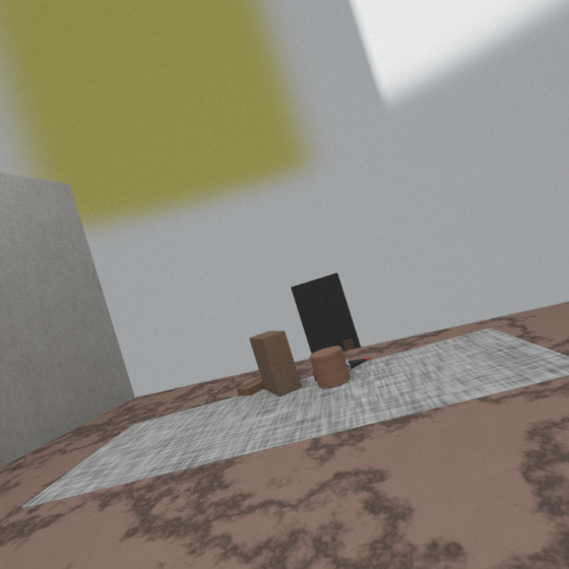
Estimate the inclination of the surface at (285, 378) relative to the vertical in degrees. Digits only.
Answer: 0
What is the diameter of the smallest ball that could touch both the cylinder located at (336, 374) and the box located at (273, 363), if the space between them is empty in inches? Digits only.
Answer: 1.1
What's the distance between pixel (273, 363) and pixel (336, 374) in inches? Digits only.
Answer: 3.7
